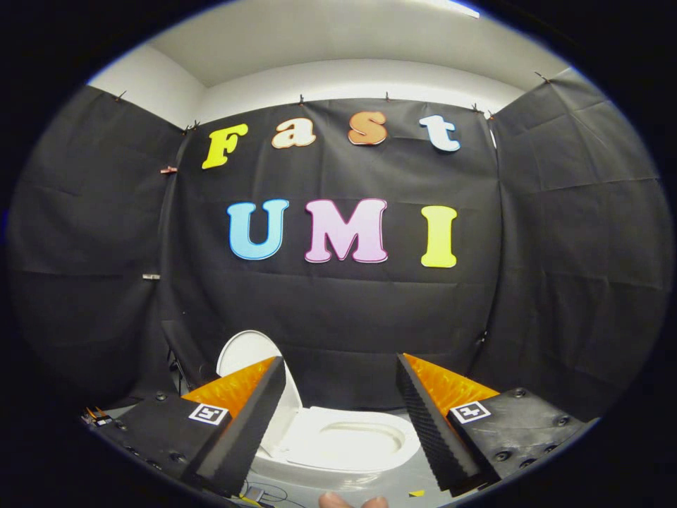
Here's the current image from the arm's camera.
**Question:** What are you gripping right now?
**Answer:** Nothing, your jaws are open and empty.

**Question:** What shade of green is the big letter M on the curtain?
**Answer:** It's not green; it's pinkish purple.

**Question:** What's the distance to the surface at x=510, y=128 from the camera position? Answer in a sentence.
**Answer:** The camera is 0.771 m from the surface at x=510, y=128.

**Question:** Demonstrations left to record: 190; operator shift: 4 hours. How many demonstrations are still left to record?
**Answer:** 190 demonstrations

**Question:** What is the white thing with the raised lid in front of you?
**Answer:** It's a toilet with its lid up.

